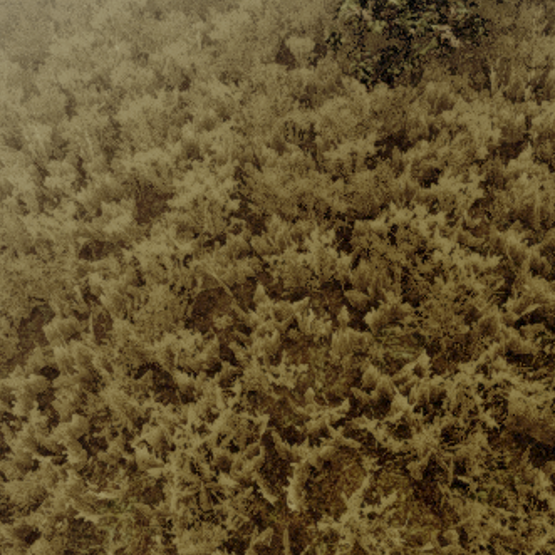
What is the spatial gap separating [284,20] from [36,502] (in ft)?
21.2

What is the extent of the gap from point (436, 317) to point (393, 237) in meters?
1.11

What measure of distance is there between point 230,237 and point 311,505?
8.40ft

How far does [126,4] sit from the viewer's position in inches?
308

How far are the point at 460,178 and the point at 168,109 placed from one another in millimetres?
3468

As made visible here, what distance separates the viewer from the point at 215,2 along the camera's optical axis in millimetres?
7853

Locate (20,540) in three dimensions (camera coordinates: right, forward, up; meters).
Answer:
(-1.87, 3.92, -1.90)

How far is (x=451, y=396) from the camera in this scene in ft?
13.1

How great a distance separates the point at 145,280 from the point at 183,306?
2.75 ft

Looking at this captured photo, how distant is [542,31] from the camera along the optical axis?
22.3ft

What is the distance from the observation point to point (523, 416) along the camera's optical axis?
3.91 meters

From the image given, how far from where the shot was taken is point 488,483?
3.88 m

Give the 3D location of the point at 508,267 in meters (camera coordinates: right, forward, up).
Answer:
(2.06, 4.86, 0.10)

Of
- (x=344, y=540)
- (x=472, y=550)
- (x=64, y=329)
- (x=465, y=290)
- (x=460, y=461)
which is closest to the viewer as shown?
(x=344, y=540)

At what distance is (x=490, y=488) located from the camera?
3858mm

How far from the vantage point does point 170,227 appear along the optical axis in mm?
5411

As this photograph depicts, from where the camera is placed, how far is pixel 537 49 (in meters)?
5.75

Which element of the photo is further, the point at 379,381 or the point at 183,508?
the point at 379,381

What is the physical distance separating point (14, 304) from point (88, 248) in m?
1.08

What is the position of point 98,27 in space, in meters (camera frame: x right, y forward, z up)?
(-2.64, 7.63, 3.67)

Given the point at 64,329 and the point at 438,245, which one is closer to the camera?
the point at 438,245

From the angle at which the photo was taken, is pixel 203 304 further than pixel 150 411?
Yes

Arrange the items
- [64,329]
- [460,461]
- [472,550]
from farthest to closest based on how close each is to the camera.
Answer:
[64,329]
[460,461]
[472,550]
